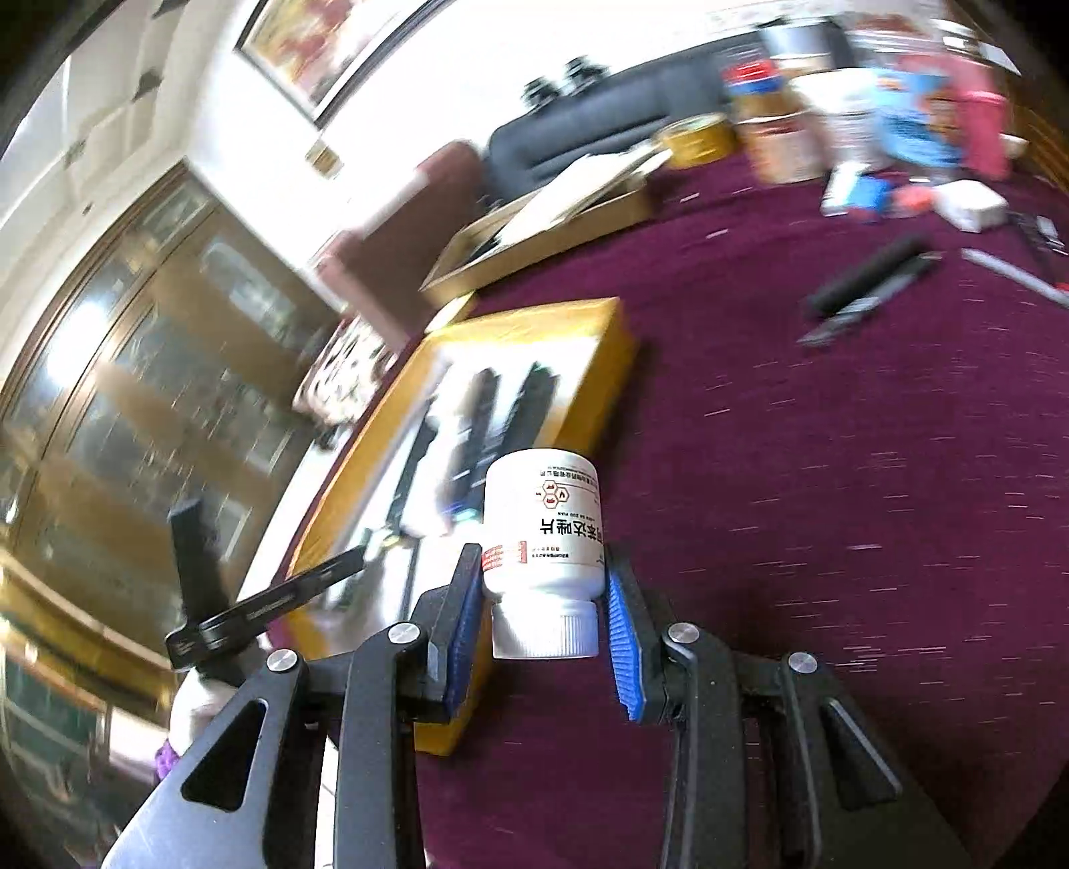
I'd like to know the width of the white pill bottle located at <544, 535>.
~3.2 centimeters

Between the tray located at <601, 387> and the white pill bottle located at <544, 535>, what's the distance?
~17.1 centimeters

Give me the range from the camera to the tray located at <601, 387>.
~25.6 centimeters

